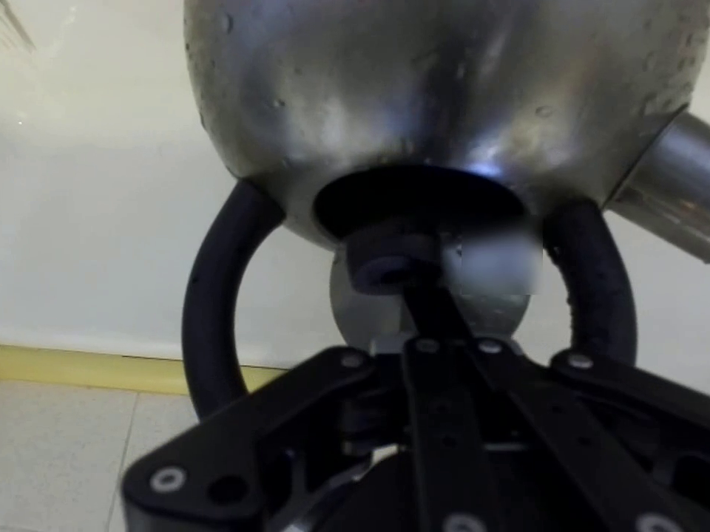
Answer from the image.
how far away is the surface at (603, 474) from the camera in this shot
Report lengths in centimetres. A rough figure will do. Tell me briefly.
Close to 8 cm.
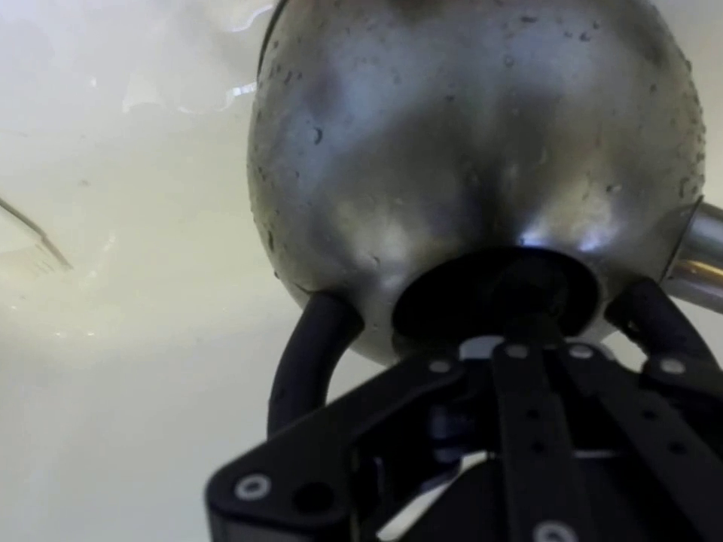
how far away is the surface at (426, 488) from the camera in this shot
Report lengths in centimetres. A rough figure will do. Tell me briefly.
Close to 12 cm.
